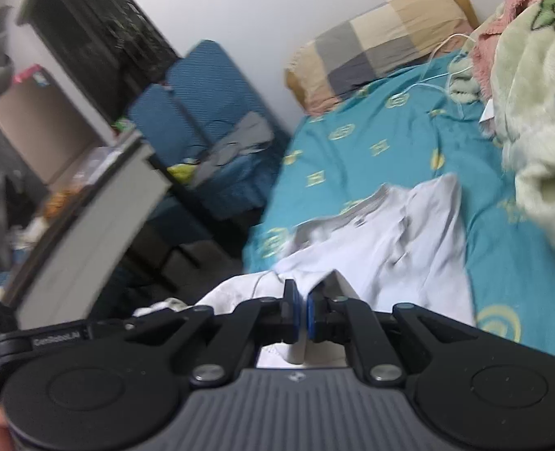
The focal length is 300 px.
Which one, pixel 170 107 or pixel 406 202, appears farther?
pixel 170 107

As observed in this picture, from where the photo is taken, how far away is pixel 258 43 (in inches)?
47.62

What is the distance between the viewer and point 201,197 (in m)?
1.317

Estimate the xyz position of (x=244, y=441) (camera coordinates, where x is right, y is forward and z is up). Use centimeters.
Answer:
(-0.6, 4.0, -3.5)

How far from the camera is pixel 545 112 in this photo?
0.686 ft

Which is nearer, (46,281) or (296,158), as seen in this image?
(46,281)

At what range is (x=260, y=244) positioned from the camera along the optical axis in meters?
0.691

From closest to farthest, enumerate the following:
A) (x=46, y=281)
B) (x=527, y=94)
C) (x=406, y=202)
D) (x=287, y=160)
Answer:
(x=527, y=94), (x=406, y=202), (x=46, y=281), (x=287, y=160)

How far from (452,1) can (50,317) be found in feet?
5.146

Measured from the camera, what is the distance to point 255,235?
734 mm

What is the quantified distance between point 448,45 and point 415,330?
104.7 centimetres

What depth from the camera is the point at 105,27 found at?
53.54 inches

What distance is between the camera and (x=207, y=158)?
1400mm

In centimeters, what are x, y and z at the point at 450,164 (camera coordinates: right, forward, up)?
(31.5, 48.1, 11.0)

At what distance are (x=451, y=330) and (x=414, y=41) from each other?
3.451 feet

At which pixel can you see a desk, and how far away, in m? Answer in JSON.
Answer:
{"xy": [89, 222], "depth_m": 0.715}

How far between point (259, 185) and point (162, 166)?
43.4 centimetres

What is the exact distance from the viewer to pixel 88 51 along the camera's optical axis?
1.493 meters

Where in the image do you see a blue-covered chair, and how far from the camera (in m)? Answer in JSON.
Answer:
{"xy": [208, 124], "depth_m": 1.492}
